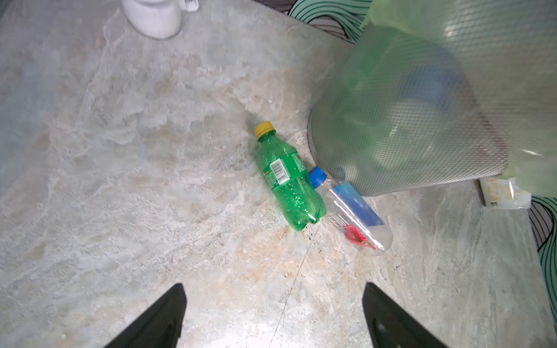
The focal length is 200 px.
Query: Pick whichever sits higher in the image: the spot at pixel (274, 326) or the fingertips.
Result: the fingertips
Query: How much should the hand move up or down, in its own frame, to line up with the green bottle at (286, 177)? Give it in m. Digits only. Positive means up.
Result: -0.032
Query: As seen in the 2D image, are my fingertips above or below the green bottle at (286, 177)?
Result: below
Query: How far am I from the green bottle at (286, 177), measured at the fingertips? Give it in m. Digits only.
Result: 0.185
